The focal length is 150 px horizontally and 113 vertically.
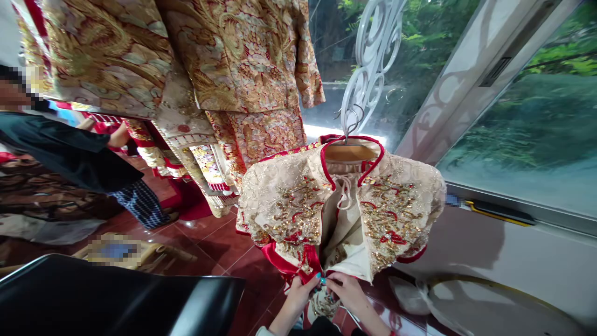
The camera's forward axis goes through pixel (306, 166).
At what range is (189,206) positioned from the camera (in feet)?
5.47

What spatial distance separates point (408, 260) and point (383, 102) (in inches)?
28.16

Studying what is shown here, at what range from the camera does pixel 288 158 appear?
297 mm

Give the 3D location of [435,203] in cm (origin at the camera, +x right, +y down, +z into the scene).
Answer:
(27.6, 10.6, 31.9)

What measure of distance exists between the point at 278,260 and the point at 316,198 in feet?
0.98

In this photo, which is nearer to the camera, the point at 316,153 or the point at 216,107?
the point at 316,153

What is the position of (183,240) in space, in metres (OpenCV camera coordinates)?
(-1.123, 0.896, 1.356)

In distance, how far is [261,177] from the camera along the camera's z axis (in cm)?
29.7

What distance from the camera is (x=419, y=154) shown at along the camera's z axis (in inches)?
23.97

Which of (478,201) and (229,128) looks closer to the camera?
(229,128)

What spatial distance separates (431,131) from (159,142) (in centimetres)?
98.1

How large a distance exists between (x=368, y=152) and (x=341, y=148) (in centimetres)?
5.6

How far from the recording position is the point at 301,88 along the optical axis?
56.8 centimetres

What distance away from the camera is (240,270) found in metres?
1.18

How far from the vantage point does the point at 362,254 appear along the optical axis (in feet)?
1.20

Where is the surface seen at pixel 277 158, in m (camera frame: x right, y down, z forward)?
(-0.060, -0.020, 0.306)

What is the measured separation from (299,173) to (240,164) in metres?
0.31

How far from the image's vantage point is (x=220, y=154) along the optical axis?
1.798ft

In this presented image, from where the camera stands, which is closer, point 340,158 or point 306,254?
point 340,158

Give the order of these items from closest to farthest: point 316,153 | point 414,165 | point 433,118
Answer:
point 316,153, point 414,165, point 433,118

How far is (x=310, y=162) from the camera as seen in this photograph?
288mm

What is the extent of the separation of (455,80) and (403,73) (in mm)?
1697

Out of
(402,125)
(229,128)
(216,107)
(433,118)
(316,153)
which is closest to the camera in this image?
(316,153)
